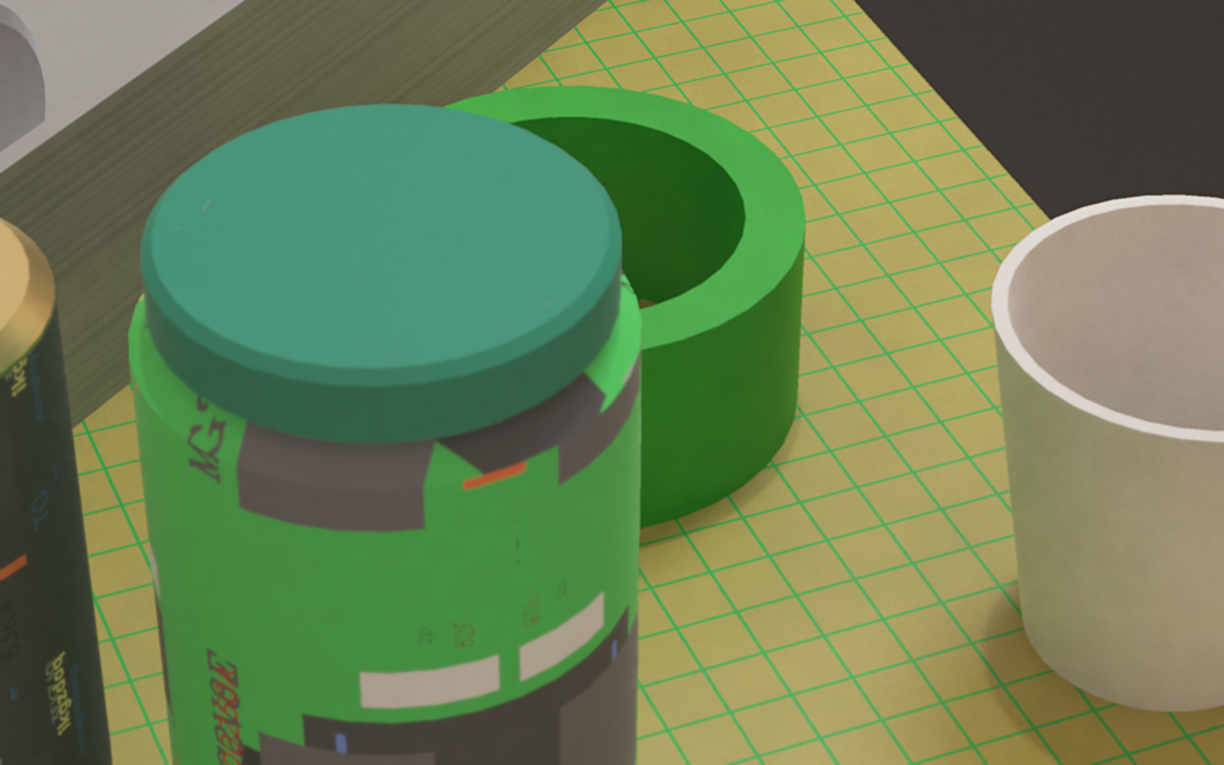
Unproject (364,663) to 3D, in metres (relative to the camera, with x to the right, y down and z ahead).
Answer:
(-0.040, 0.046, 0.549)

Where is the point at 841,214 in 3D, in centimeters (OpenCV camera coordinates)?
(5.5, -4.0, 81.0)

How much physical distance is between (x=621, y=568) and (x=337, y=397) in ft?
0.24

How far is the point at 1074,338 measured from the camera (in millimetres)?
684

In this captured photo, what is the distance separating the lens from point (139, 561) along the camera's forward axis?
708 millimetres

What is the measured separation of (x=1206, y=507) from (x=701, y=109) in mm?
180

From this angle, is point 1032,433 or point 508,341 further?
point 1032,433

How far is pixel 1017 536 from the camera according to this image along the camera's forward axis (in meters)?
0.67

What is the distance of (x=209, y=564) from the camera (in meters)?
0.55

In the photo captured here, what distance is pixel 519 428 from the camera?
53.3 centimetres

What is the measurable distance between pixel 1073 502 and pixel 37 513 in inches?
7.70

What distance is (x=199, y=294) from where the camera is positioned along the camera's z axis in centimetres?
53.3

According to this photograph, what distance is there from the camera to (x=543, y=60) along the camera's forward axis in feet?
2.83

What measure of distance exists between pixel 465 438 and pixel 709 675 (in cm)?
16.6

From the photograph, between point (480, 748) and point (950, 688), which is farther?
point (950, 688)

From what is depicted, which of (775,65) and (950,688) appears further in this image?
(775,65)

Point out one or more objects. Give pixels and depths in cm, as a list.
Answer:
- jar (391,448): 52.7 cm

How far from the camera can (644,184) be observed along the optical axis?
76.3 cm
